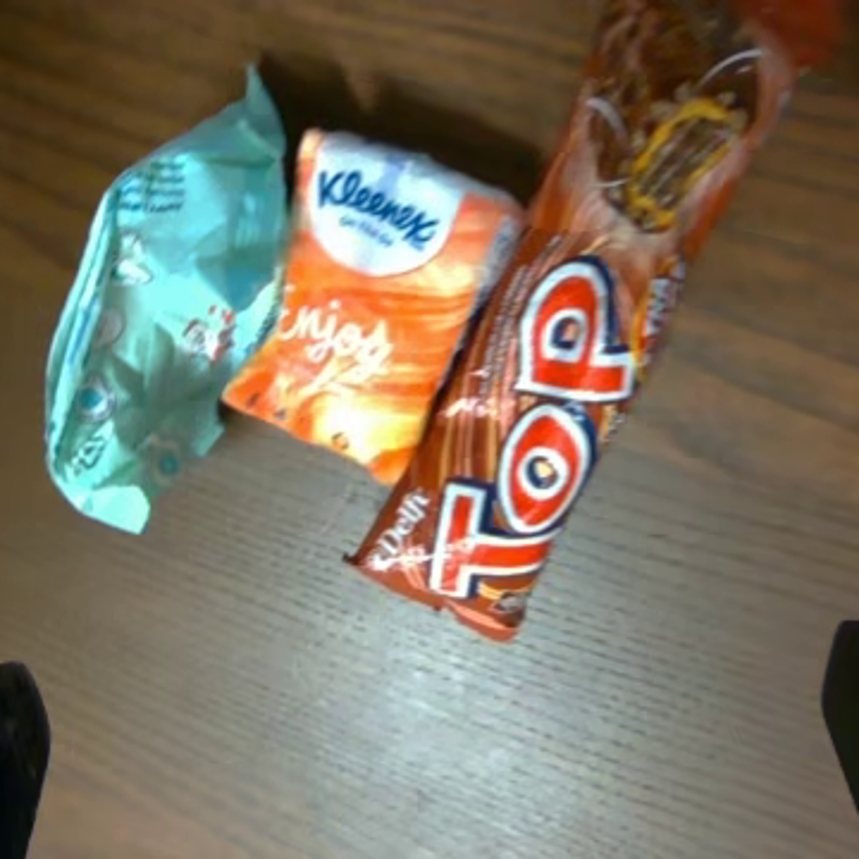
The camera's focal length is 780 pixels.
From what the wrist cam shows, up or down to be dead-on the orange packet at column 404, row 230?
The gripper should go up.

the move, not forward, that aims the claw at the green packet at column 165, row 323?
Jog 0.060 m left and 0.016 m up.

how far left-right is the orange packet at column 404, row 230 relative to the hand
Roughly 0.002 m left.

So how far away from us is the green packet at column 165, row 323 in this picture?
0.189 m from the camera.

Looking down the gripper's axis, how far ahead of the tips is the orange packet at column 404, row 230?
It's 0.104 m.

